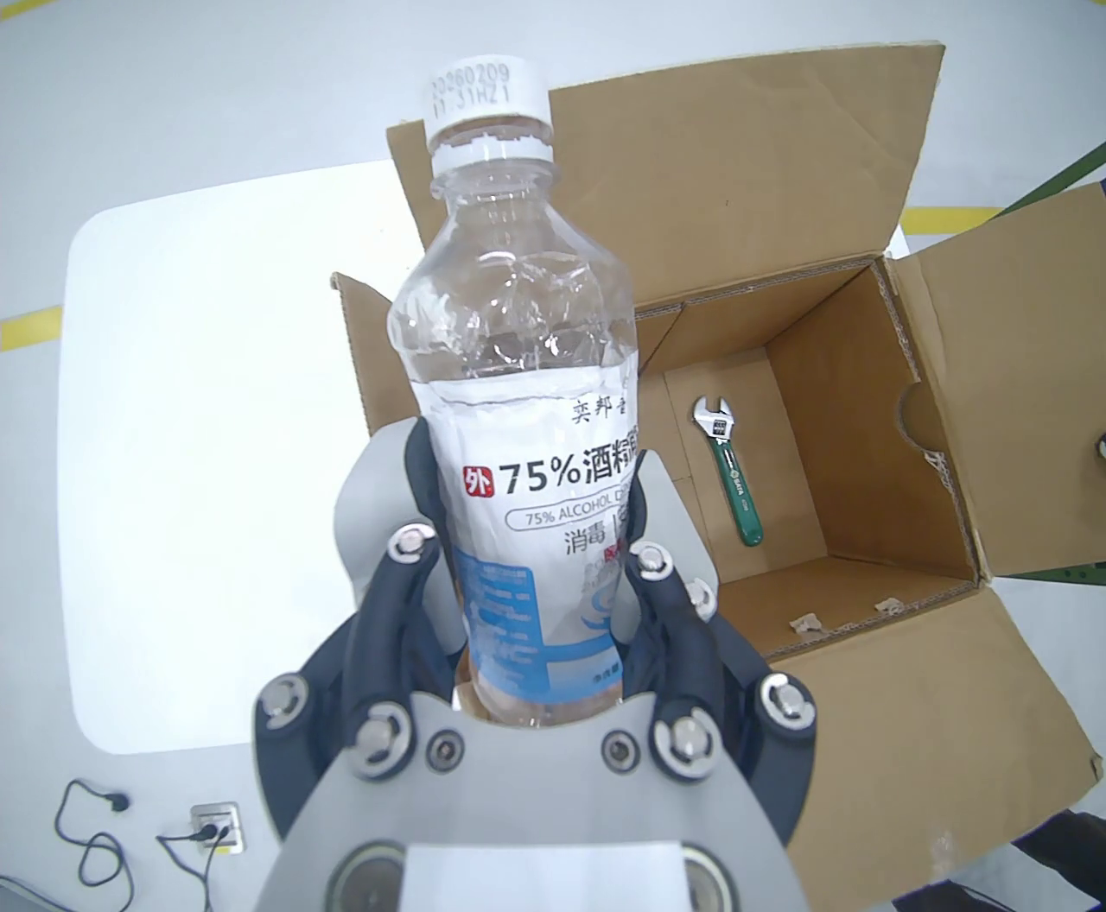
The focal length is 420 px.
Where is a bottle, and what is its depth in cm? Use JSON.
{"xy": [509, 344], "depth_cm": 8.9}
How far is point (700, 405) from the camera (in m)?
0.428
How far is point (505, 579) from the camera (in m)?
0.109
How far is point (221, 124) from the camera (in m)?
1.113
